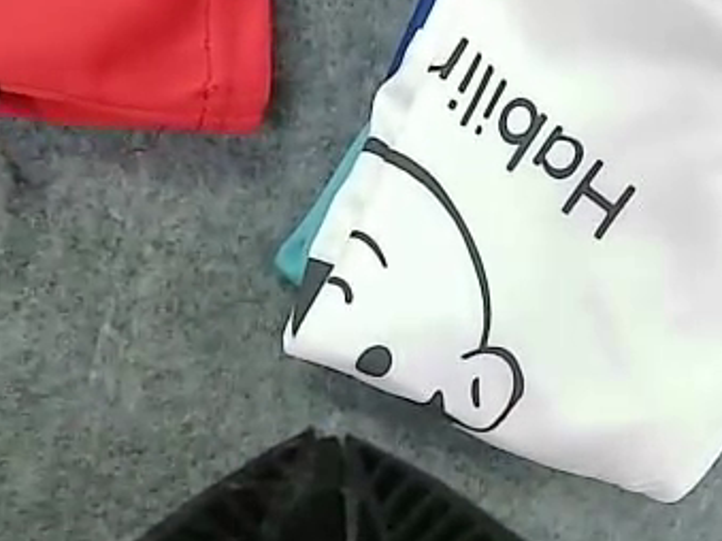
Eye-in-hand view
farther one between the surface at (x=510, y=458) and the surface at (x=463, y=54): the surface at (x=510, y=458)
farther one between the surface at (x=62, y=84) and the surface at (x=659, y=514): the surface at (x=659, y=514)
